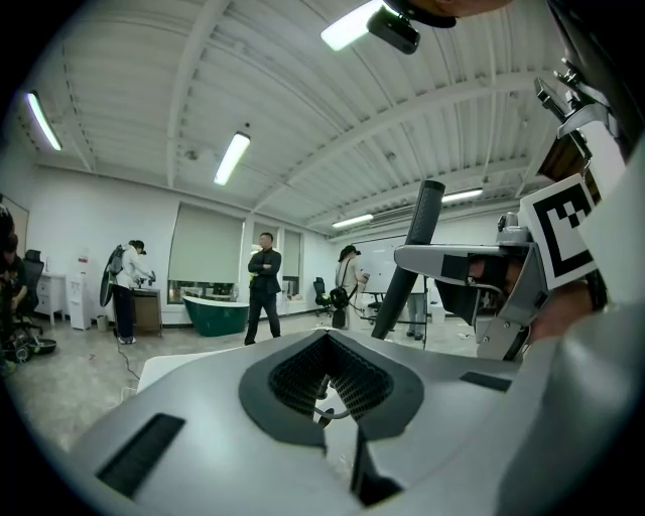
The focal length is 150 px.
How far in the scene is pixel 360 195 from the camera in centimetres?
316.9

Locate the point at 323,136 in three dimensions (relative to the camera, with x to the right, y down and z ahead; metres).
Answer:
(-0.019, -1.566, 1.707)

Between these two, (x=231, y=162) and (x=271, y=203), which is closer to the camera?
(x=231, y=162)

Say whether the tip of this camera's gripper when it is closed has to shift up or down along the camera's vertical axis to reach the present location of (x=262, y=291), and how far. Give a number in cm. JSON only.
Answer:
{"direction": "down", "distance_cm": 45.5}

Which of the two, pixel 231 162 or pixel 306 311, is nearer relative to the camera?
pixel 231 162

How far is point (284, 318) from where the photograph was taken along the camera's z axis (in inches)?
145.57

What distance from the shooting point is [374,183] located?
9.030ft

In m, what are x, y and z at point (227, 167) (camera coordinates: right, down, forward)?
(-1.314, -1.187, 1.690)

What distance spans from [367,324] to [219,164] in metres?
4.239

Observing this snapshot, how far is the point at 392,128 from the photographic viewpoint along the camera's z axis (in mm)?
1508

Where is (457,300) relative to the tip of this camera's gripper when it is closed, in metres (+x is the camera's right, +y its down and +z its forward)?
(0.137, -0.004, 0.022)

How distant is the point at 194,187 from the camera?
7.695ft

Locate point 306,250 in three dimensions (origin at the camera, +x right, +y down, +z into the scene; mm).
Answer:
(-548, -155, 4724)

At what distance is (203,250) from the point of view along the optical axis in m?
2.735

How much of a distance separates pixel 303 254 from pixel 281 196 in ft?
6.466

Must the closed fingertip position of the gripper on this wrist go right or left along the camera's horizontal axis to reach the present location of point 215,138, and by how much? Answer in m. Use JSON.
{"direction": "left", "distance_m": 1.480}

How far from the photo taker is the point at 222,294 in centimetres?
300.6

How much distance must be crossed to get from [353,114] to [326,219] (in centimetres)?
276.3

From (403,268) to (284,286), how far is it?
4306 mm

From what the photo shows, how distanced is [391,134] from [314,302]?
4.551 meters

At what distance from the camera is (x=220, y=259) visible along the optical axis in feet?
9.832

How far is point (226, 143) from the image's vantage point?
1.617 m

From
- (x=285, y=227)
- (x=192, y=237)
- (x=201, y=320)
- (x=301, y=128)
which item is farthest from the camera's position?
(x=285, y=227)

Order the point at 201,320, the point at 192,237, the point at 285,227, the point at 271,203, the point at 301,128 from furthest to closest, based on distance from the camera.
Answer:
the point at 285,227
the point at 271,203
the point at 192,237
the point at 201,320
the point at 301,128

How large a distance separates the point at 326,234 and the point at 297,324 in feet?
10.207

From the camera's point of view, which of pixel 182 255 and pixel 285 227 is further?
pixel 285 227

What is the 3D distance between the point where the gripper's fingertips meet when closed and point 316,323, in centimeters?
369.8
